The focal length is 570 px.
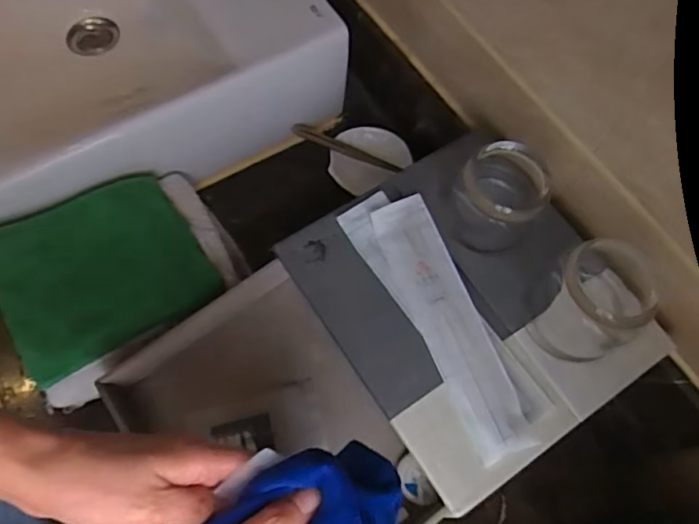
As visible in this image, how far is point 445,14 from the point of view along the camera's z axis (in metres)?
0.55

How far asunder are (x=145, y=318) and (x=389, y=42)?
401 mm

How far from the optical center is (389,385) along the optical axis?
450 mm

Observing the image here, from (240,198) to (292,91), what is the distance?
137 mm

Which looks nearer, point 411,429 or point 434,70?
point 411,429

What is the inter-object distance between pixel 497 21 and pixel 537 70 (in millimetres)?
58

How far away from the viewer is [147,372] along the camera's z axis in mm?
479

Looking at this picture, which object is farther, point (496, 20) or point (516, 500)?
point (516, 500)

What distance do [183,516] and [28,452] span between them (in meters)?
0.08

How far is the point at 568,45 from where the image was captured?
44.0 centimetres

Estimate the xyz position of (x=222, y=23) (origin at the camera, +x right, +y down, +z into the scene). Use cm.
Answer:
(-14.9, -27.9, 67.2)

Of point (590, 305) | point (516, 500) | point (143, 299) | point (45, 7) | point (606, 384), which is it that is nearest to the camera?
point (590, 305)

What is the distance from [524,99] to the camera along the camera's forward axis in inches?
20.38

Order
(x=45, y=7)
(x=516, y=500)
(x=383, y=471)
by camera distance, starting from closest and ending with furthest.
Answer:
(x=383, y=471) < (x=516, y=500) < (x=45, y=7)

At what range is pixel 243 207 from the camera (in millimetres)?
670

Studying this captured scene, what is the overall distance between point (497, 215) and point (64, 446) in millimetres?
327

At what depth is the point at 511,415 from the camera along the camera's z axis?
0.42 m

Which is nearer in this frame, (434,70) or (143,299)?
(143,299)

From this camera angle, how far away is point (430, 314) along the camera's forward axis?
459mm

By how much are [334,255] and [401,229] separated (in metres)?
0.06

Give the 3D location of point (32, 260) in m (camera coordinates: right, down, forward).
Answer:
(-0.278, -0.001, 0.503)

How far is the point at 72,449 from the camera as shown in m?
0.28

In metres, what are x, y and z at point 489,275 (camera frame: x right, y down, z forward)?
(0.118, 0.011, 0.484)
